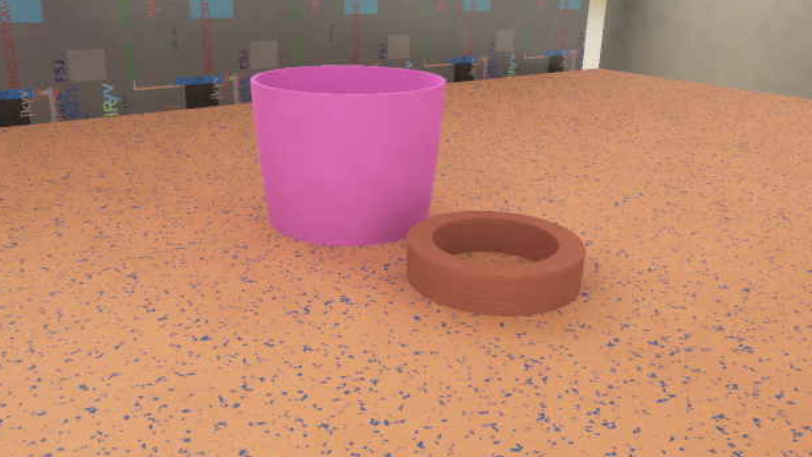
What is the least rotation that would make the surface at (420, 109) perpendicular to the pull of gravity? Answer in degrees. 87°
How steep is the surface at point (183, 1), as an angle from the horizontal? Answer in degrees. 90°
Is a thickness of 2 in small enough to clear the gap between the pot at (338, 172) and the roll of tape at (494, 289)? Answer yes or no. no
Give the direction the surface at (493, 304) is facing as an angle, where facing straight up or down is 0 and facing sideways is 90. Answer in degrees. 90°
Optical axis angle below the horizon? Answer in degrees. 21°
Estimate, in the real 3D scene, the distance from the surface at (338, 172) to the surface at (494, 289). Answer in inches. 5 in
